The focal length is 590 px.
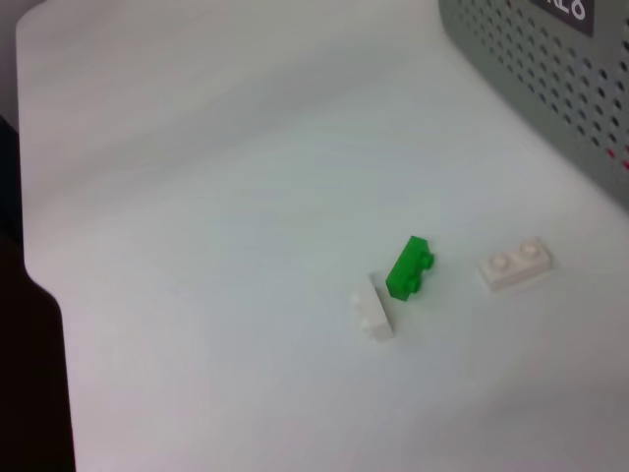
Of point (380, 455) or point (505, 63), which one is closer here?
point (380, 455)

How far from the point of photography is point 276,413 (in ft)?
0.984

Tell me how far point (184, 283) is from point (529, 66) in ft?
0.761

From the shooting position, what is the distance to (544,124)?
0.328m

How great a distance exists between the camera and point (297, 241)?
1.181 ft

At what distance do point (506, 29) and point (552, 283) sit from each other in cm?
13.3

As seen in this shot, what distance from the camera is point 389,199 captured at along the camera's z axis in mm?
357

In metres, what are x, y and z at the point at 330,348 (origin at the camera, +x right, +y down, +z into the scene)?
(0.005, 0.057, 0.311)

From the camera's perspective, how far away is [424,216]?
342 millimetres

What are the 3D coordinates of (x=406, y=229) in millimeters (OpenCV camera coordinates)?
(49, -6, 340)

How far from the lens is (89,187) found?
0.455 metres

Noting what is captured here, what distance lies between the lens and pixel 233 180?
40.9 centimetres

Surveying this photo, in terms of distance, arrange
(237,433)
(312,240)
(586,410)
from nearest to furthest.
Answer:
(586,410) → (237,433) → (312,240)

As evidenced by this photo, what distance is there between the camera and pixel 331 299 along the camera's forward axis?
0.328 m

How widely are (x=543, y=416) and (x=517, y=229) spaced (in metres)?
0.101

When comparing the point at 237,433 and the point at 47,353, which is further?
the point at 47,353

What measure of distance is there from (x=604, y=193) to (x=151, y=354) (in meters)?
0.263

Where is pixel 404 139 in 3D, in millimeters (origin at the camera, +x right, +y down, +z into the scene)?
(54, -64, 382)

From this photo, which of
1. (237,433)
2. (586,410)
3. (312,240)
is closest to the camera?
(586,410)

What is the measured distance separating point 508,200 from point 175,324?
0.670 feet

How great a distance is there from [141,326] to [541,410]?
0.228 metres

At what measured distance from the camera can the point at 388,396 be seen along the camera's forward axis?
28.7 cm

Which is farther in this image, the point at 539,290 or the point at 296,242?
the point at 296,242
